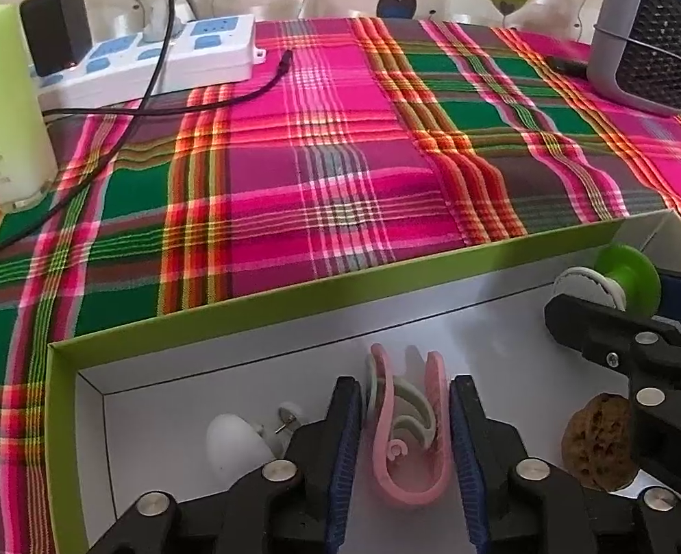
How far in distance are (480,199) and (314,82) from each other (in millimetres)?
141

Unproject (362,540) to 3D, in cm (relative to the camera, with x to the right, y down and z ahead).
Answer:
(0.4, 7.5, 10.5)

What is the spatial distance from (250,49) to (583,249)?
23.5 centimetres

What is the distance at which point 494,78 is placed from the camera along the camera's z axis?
0.28m

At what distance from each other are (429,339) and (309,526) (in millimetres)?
89

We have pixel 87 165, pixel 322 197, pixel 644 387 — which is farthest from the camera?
pixel 87 165

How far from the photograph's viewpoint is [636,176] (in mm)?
217

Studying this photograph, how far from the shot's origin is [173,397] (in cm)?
12.8

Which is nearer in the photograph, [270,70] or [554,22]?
[270,70]

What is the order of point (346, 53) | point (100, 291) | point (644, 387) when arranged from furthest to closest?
point (346, 53) > point (100, 291) > point (644, 387)

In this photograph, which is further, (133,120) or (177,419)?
(133,120)

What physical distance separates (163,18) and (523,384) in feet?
1.03

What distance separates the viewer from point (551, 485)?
0.06m

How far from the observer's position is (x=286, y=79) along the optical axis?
260mm

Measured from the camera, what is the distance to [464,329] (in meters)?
0.14

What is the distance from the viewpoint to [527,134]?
8.86 inches

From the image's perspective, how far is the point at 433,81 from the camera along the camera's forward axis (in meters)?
0.27

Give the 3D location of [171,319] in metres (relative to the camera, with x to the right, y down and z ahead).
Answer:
(-0.046, 0.011, 0.108)

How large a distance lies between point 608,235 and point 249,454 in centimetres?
14.8

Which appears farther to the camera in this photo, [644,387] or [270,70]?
[270,70]

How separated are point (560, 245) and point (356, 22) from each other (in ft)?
0.98

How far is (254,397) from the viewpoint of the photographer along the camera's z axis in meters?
0.13

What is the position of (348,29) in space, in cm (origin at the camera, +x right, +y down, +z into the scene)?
(0.0, -21.3, 32.0)
